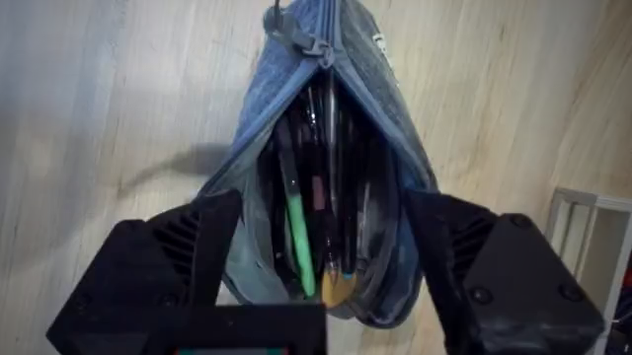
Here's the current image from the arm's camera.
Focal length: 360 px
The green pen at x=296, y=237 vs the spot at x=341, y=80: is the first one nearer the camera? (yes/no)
no
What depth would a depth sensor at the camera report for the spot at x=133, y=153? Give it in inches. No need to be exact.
10 inches
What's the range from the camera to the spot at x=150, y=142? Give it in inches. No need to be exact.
10 inches
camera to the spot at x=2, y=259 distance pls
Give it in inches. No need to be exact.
10 inches
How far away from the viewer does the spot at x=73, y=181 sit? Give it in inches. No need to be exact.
10 inches
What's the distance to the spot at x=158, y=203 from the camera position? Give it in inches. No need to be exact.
11 inches
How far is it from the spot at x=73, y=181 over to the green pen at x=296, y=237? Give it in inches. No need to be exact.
7 inches
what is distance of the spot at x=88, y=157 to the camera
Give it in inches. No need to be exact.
10 inches
